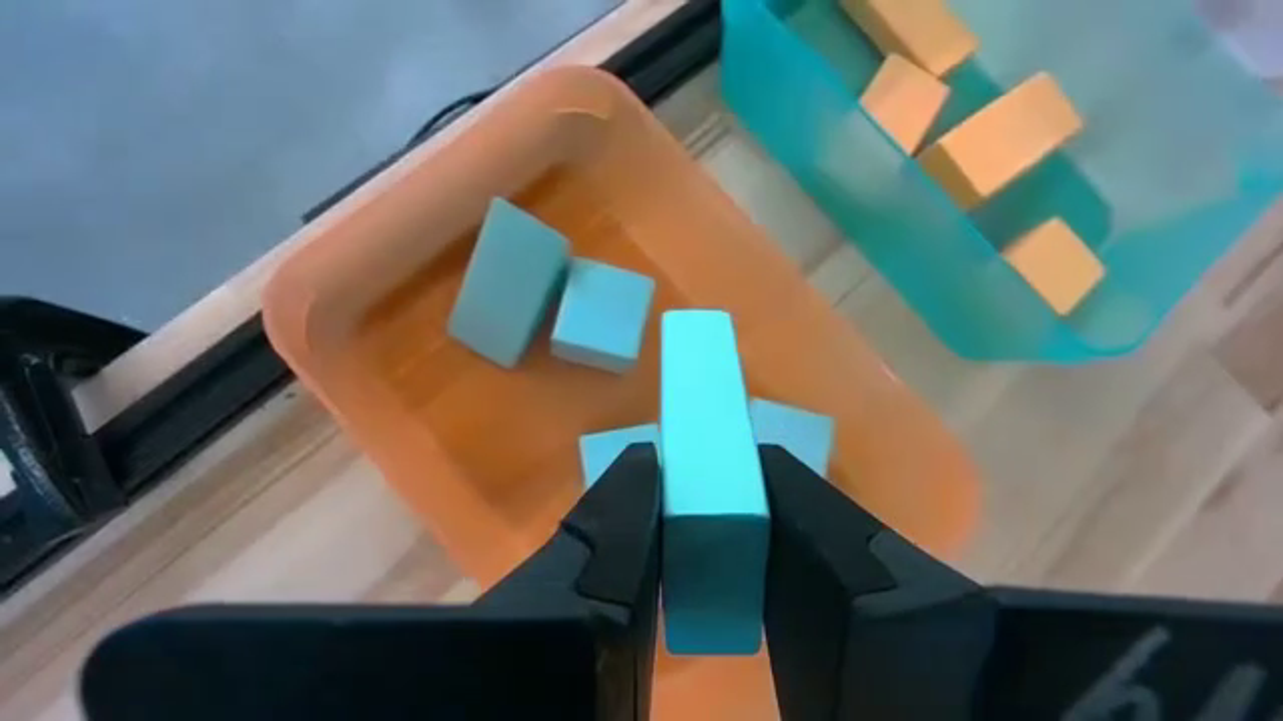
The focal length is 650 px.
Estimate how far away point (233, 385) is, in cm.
22.0
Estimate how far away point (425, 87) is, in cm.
119.1
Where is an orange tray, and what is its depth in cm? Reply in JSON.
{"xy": [466, 427], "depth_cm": 23.8}
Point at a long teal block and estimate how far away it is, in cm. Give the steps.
Position in the image: (514, 277)
Edge pixels: (467, 265), (548, 305)
Size in pixels = √((548 − 467)² + (305 − 265)²) = 90 px
True size ≈ 3.1 cm
Depth = focal length × true size ÷ size in pixels = 650 × 3.1 ÷ 90 = 22.4 cm
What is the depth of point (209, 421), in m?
0.218
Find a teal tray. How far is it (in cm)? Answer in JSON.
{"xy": [1159, 183], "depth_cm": 27.2}
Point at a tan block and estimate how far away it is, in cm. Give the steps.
Position in the image: (1023, 127)
Edge pixels: (980, 111), (1023, 171)
Size in pixels = √((1023 − 980)² + (171 − 111)²) = 74 px
True size ≈ 2.9 cm
Depth = focal length × true size ÷ size in pixels = 650 × 2.9 ÷ 74 = 25.5 cm
